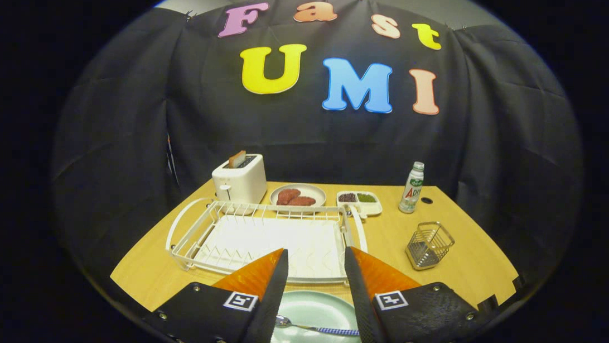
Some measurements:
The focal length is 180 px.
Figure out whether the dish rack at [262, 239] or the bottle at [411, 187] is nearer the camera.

dish rack

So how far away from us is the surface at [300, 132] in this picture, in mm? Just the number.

848

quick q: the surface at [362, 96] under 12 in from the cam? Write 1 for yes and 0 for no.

0

